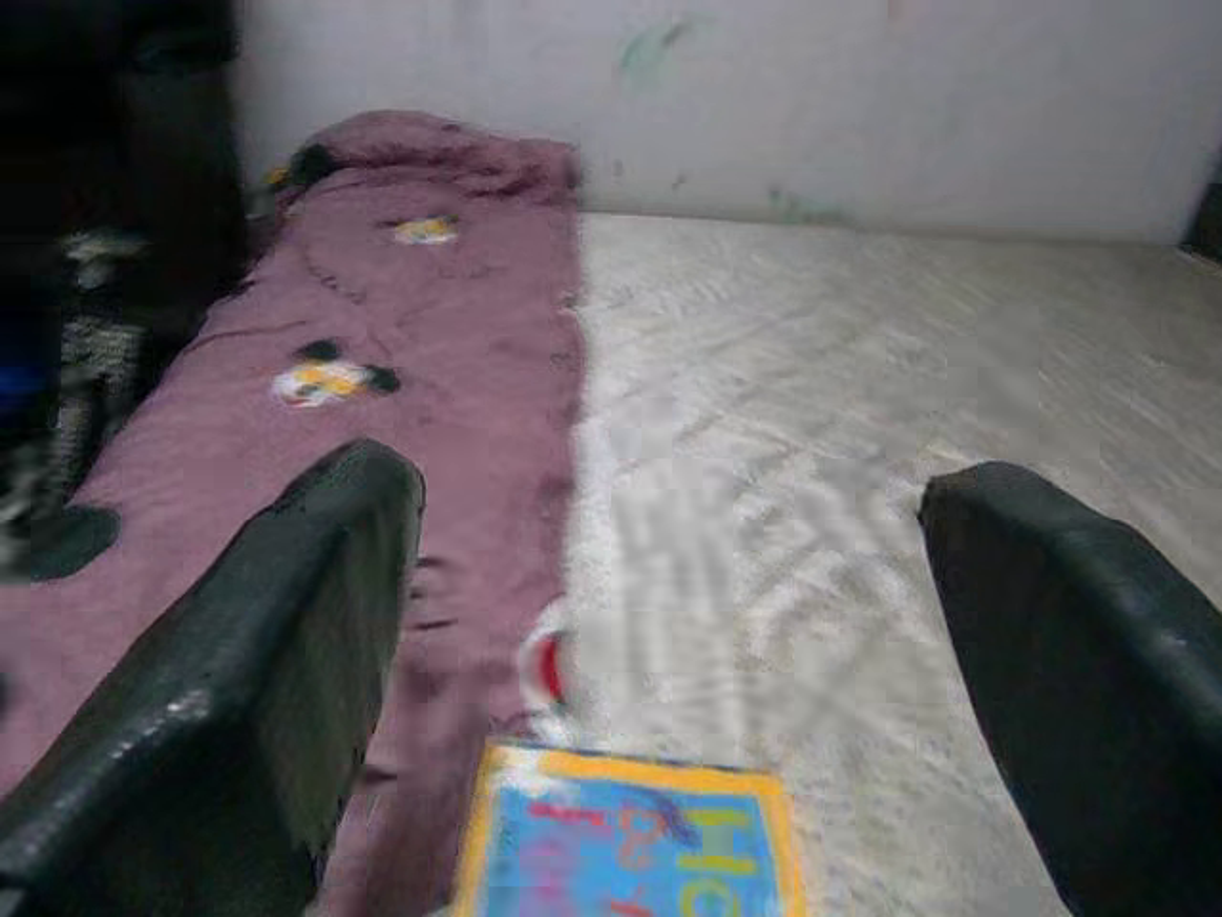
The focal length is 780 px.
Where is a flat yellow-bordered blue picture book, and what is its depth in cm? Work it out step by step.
Position in the image: (631, 853)
Edge pixels: (466, 828), (793, 828)
Size in the image = 793 - 466 = 327 px
Real size ≈ 18.2 cm
Depth = focal length × real size / size in the image = 780 × 18.2 / 327 = 43.4 cm
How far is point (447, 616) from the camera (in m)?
0.515
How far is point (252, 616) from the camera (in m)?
0.062
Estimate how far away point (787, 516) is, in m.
0.696
